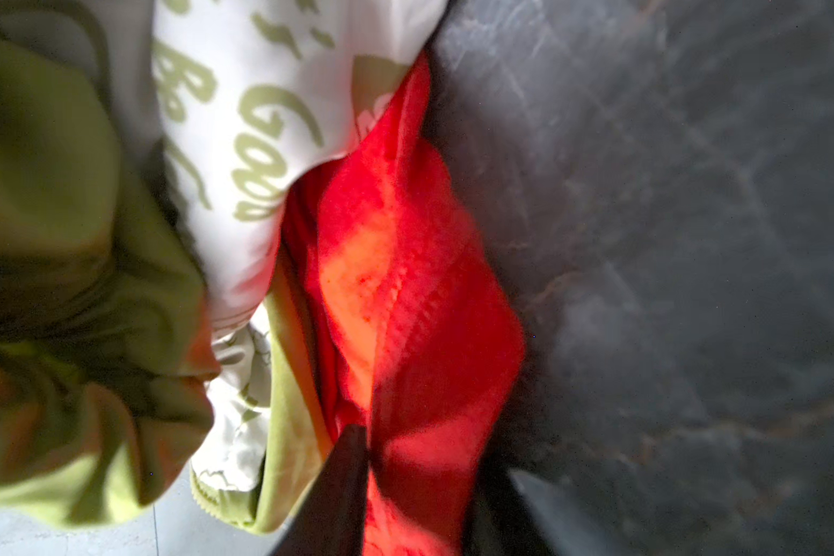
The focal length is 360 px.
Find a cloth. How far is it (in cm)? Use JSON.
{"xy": [65, 361], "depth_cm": 7.5}
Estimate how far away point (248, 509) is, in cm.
13.0
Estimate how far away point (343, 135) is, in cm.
7.1
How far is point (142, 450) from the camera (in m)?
0.08
